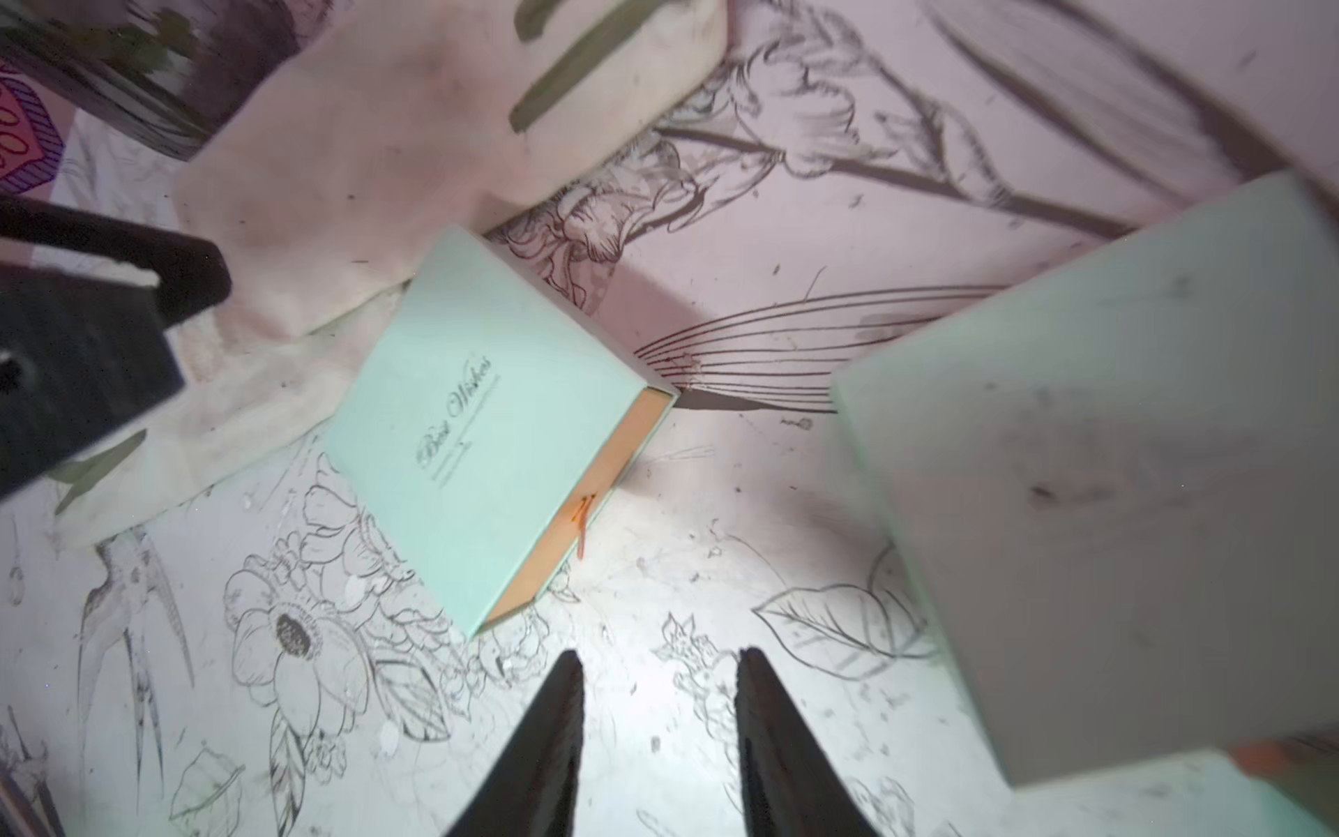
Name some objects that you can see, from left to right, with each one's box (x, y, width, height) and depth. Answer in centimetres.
- mint green gift box: [326, 227, 351, 408]; 14.7 cm
- mint green gift box: [833, 173, 506, 612]; 9.8 cm

